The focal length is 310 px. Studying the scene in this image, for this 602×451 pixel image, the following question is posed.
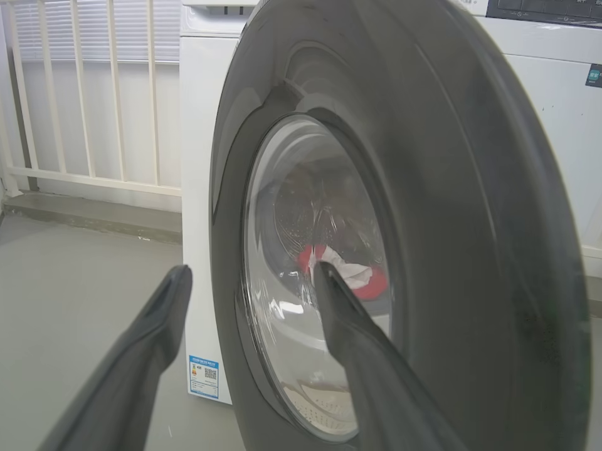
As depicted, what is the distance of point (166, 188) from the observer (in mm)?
1270

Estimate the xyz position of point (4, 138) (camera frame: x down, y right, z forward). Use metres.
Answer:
(-0.391, -1.326, 1.169)

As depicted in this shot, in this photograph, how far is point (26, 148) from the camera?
122.0cm

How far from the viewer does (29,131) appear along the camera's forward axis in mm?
1183

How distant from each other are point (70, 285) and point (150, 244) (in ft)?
1.19

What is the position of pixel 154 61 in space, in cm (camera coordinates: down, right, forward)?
(-59.2, -52.2, 101.6)

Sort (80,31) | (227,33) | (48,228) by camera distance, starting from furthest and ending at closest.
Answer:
(48,228), (80,31), (227,33)

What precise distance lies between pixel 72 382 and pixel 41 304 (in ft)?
1.24

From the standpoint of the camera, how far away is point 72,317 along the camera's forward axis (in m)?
0.81

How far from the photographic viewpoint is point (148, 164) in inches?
48.43

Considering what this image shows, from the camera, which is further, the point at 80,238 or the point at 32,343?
the point at 80,238

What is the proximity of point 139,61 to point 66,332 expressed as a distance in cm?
94.2

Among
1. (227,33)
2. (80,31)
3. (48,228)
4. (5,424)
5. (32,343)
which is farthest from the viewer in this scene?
(48,228)

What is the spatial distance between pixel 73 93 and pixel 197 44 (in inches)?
43.11

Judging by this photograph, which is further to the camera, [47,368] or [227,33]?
[47,368]

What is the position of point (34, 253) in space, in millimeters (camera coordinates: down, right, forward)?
(117, -1077, 1096)

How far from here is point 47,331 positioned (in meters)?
0.75

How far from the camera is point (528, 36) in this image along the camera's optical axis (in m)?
0.36

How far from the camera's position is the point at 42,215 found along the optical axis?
1329 millimetres

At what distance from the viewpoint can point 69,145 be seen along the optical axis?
121.3 cm

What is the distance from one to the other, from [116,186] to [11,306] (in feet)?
2.10

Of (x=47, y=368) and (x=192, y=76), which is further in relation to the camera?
(x=47, y=368)

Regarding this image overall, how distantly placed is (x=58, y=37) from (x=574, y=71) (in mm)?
1487
